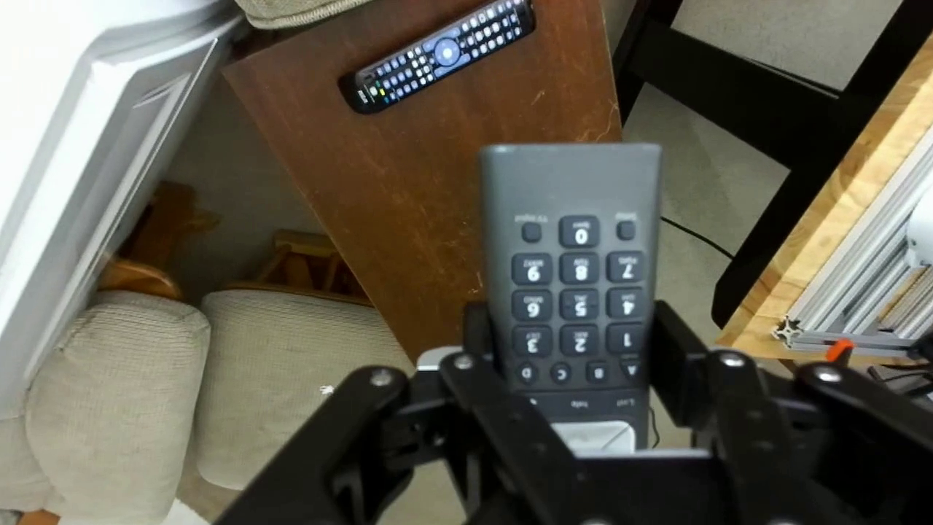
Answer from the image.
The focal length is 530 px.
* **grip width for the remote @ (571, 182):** 4.6 cm.
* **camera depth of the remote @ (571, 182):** 13.7 cm.
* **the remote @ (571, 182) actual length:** 7.8 cm.
